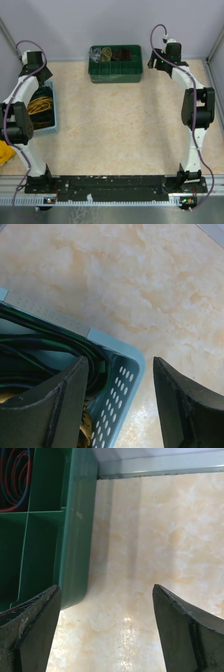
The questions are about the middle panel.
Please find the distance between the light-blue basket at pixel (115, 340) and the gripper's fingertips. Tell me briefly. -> That's about 48mm.
